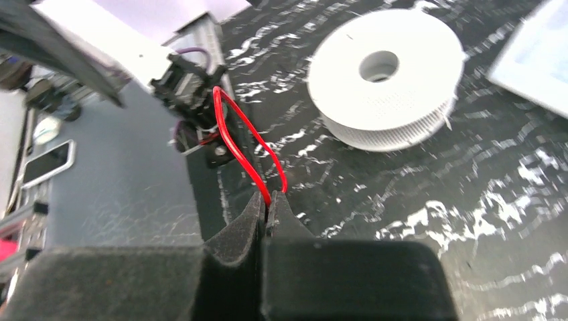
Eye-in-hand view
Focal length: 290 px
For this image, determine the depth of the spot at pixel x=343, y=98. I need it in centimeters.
The camera is 39.4 cm from the spot at pixel x=343, y=98.
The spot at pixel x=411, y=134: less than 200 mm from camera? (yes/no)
No
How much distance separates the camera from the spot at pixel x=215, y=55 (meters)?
About 0.638 m from the camera.
